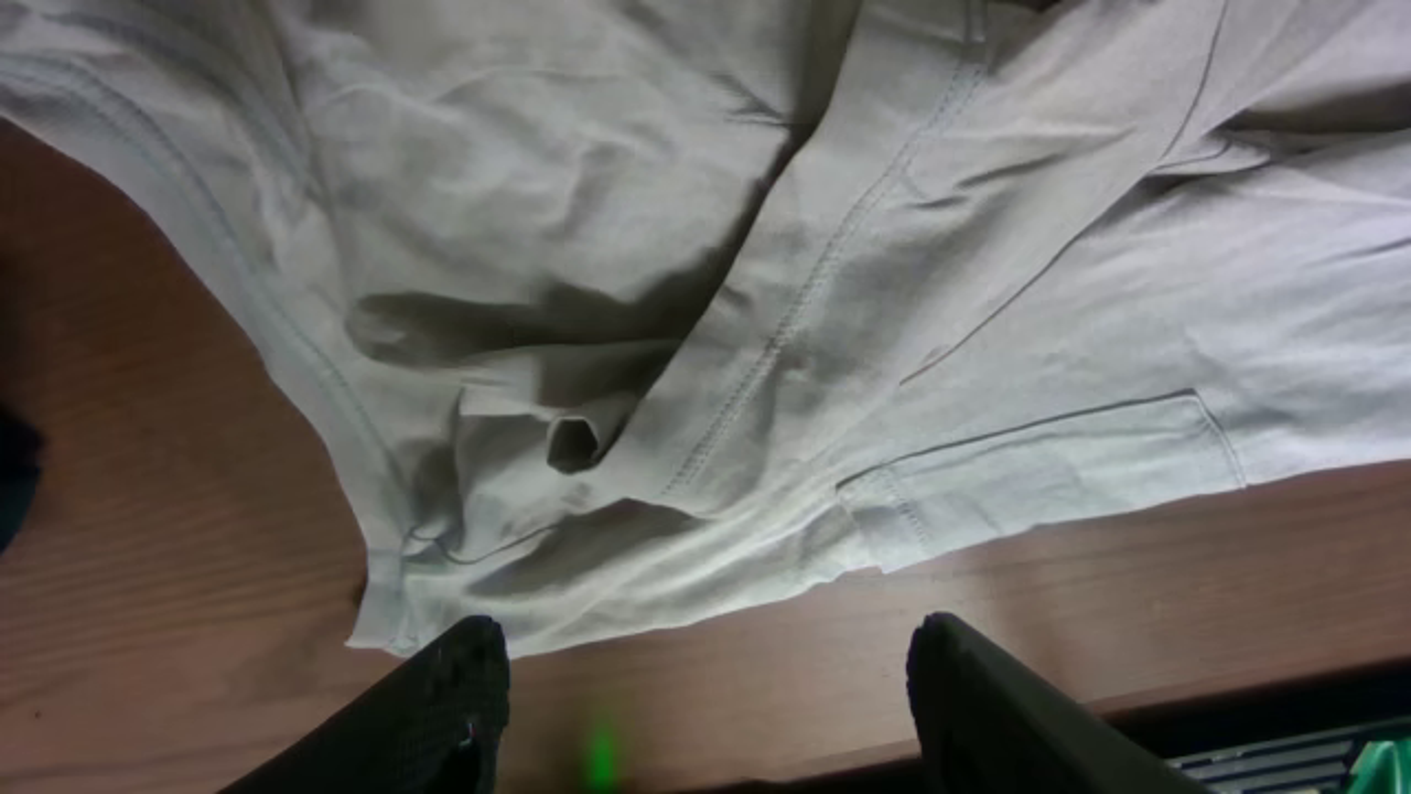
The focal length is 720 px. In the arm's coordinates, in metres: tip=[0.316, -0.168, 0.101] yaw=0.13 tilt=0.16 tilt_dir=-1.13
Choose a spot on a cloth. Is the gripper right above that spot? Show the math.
Cloth: pixel (761, 296)
Where the gripper would land: (687, 287)
Gap right in the image ≈ 0.018 m
Gap up in the image ≈ 0.001 m
Image right, in the arm's axes = (cos(yaw), sin(yaw)) = (cos(0.13), sin(0.13)) = (0.992, 0.130)
Image up, in the arm's axes = (-sin(yaw), cos(yaw)) = (-0.130, 0.992)
Move = gap right × image right + gap up × image up = 0.018 × (0.992, 0.130) + 0.001 × (-0.130, 0.992) = (0.018, 0.003) m
Target = tip + move = (0.316, -0.168) + (0.018, 0.003) = (0.334, -0.165) m
Length of the move = √(0.018² + 0.003²) = 0.018 m
Lined up (within 0.02 m)? 0.018 < 0.02, so yes
